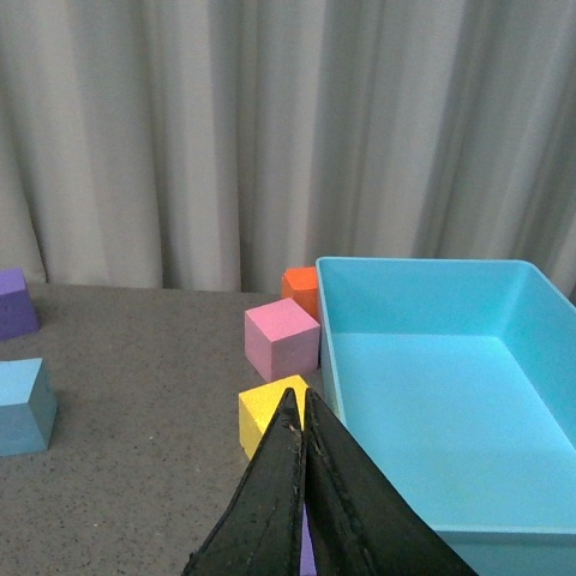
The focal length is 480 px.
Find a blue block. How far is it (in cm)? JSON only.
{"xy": [9, 405], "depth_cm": 39.3}
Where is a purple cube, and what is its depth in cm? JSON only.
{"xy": [0, 299], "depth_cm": 55.3}
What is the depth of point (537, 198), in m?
0.604
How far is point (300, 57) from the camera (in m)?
0.539
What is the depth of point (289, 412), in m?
0.090
